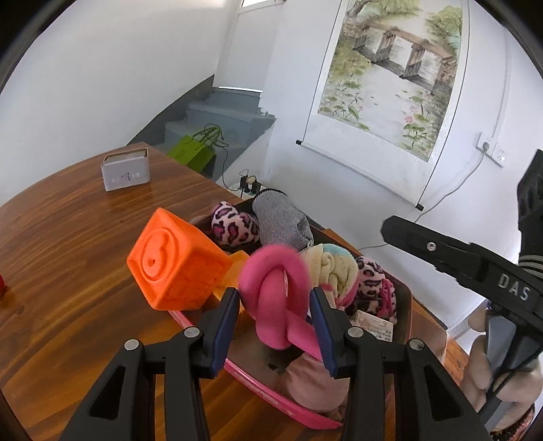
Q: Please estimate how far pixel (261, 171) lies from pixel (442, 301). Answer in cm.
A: Approximately 148.1 centimetres.
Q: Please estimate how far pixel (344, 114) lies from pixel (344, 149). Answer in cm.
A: Approximately 19.2 centimetres.
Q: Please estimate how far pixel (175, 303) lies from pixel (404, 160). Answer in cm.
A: Approximately 104.8 centimetres.
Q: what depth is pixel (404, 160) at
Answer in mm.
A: Approximately 801 millimetres.
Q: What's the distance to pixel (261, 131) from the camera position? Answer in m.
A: Approximately 1.244 metres.
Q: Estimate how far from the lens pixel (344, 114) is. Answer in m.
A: Approximately 0.899 metres.
